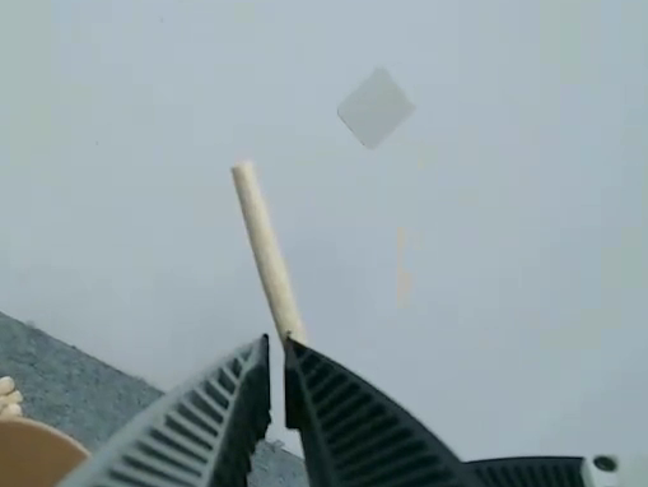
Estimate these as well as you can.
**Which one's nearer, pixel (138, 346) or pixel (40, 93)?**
pixel (40, 93)

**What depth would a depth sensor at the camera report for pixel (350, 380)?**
around 106 mm

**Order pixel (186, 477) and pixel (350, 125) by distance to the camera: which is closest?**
pixel (186, 477)

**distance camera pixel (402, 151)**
around 454 mm

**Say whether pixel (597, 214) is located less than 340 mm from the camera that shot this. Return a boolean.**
false

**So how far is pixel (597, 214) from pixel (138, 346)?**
around 398 mm

